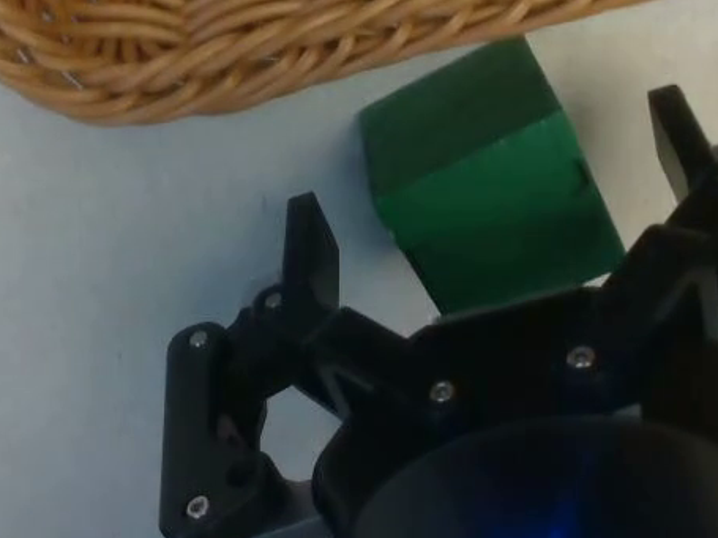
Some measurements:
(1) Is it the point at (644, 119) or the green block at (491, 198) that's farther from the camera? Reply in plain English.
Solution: The point at (644, 119) is further.
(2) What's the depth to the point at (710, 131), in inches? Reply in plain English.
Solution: It's 10.9 inches away.
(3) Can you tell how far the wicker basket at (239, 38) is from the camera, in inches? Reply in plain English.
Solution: About 7.3 inches from the camera.
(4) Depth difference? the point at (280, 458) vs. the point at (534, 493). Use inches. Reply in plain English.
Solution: About 9.2 inches further away.
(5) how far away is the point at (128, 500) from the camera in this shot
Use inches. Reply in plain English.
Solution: About 13.9 inches from the camera.
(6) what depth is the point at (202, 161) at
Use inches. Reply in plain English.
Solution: The depth is 10.7 inches.
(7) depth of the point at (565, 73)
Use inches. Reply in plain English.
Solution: The point at (565, 73) sits about 10.3 inches away.
